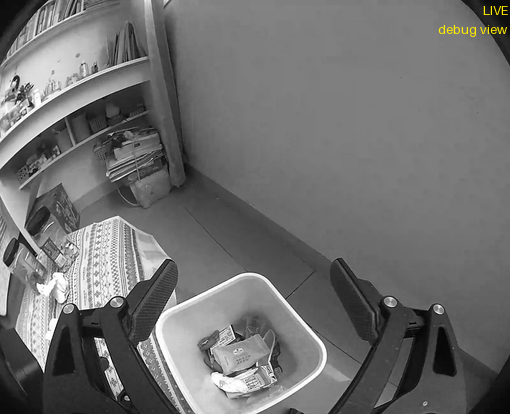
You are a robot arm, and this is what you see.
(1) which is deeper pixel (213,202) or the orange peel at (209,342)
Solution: pixel (213,202)
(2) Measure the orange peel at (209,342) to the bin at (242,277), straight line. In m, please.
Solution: 0.223
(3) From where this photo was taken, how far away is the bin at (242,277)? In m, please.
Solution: 0.343
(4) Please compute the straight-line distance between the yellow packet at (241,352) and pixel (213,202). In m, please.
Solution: 0.701
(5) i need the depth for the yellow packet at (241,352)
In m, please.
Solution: 0.360
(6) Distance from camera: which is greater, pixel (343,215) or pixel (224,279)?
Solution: pixel (224,279)
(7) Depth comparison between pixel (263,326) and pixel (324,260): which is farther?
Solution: pixel (324,260)
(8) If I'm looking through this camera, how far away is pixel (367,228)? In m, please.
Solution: 0.413
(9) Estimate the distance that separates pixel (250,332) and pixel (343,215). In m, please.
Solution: 0.364
